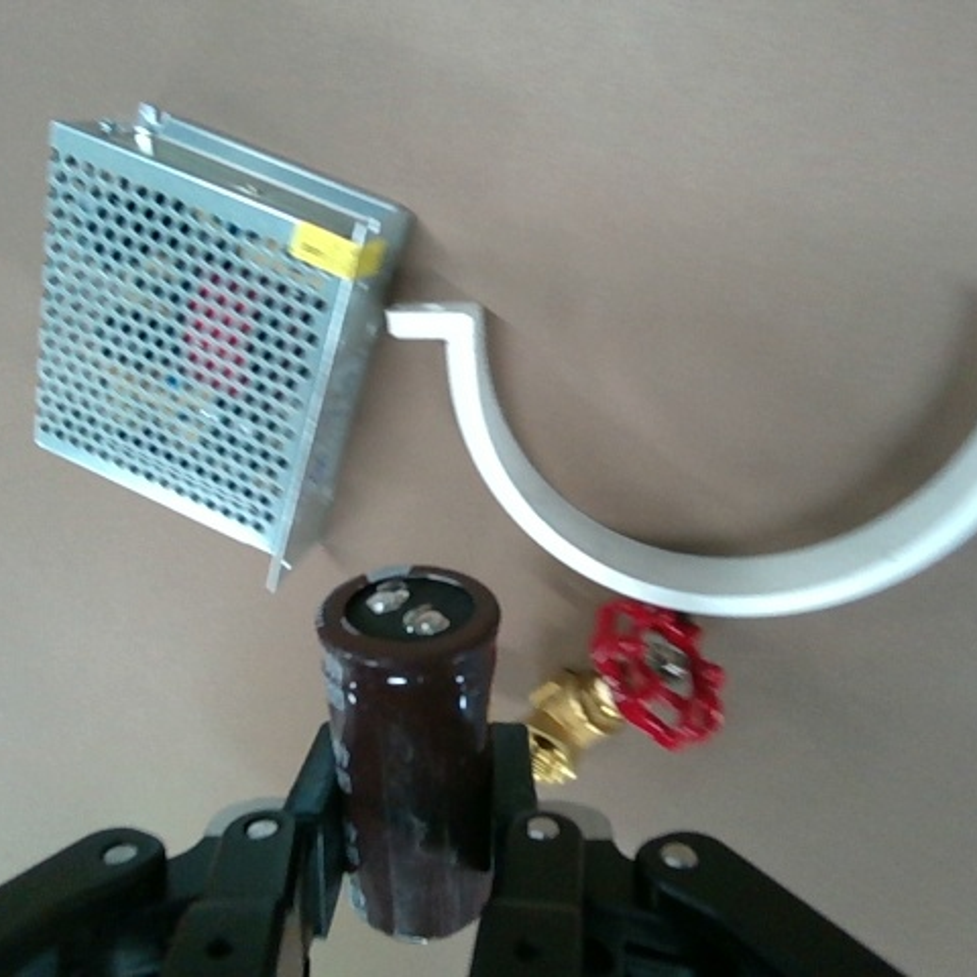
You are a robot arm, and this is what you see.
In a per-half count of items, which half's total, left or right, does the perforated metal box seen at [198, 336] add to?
Left
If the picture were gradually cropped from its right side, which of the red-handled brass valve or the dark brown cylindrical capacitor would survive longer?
The dark brown cylindrical capacitor
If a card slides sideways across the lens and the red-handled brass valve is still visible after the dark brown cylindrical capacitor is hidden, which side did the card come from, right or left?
Left
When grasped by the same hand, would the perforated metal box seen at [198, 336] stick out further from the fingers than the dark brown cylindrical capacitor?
Yes
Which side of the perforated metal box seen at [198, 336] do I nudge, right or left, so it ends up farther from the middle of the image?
Right
